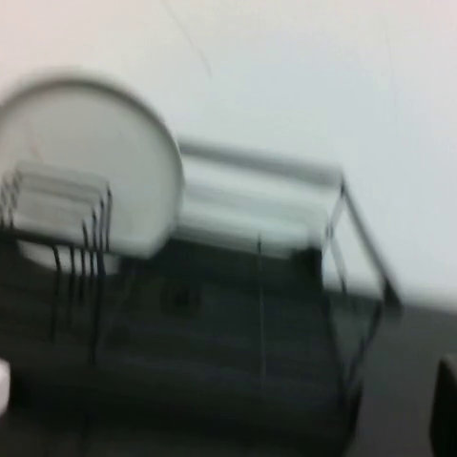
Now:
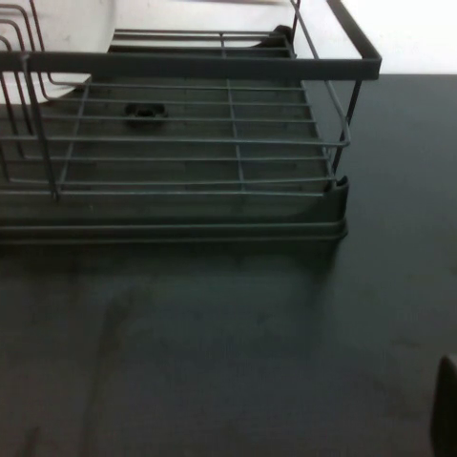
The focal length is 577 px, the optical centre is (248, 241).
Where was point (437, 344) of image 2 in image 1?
out of view
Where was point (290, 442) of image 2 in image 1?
out of view
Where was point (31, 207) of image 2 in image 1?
[68, 366]
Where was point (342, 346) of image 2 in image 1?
out of view
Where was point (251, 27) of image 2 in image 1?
[286, 242]
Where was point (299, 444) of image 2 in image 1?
out of view
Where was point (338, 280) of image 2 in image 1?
out of view
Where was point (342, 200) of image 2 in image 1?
[354, 416]
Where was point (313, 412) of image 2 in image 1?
out of view
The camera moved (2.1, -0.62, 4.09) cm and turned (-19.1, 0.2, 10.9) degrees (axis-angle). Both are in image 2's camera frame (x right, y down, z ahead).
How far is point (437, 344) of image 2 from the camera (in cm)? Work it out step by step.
Same point in image 1: out of view, so can't triangulate
Depth by eye ≈ 36.2 cm
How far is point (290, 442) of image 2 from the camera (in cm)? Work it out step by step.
Same point in image 1: out of view, so can't triangulate
Depth by eye ≈ 30.5 cm
